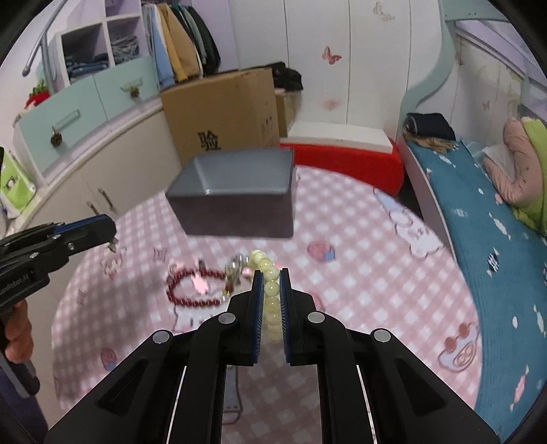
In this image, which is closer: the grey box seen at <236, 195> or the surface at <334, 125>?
The grey box seen at <236, 195>.
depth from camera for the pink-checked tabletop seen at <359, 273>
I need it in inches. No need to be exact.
I'd estimate 8 in.
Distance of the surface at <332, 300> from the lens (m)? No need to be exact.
Depth: 0.19 m.
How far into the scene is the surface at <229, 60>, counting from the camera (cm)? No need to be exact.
About 108 cm from the camera.
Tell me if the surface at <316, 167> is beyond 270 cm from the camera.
No.
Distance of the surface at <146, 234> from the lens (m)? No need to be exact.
It's about 0.28 m away.
